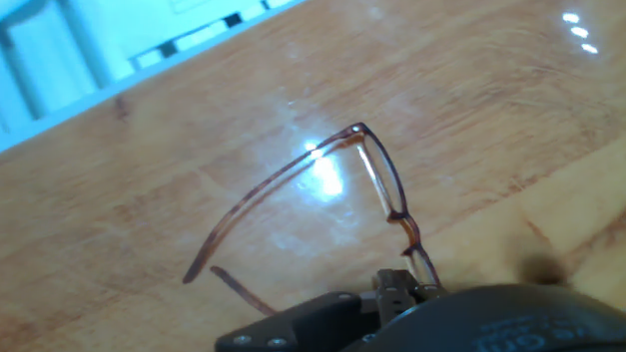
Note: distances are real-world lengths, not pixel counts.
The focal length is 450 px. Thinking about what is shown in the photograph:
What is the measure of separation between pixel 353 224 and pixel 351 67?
9.7 cm

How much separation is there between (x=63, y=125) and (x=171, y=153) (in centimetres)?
6.9

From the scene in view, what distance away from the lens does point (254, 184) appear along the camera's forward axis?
10.76 inches

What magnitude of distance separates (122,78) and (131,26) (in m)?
0.03

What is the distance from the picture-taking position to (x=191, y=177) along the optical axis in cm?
27.5

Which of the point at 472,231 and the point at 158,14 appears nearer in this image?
the point at 472,231

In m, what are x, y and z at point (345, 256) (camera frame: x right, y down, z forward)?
(0.020, 0.048, 0.267)

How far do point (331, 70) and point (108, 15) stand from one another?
0.15m

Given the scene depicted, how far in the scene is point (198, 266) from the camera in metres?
0.27

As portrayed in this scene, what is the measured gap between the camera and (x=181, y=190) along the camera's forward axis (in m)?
0.27

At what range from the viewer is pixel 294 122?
0.28 meters

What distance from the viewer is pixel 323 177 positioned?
0.895 ft

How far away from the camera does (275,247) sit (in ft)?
0.88

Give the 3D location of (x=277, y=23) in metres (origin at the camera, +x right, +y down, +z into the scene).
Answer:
(-0.023, -0.096, 0.284)

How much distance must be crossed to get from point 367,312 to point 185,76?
202mm

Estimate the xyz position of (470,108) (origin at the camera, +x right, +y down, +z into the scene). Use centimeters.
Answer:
(9.7, -4.2, 27.6)

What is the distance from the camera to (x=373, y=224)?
269 mm

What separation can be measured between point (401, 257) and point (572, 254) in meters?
0.10

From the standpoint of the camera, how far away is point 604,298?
26.1 cm
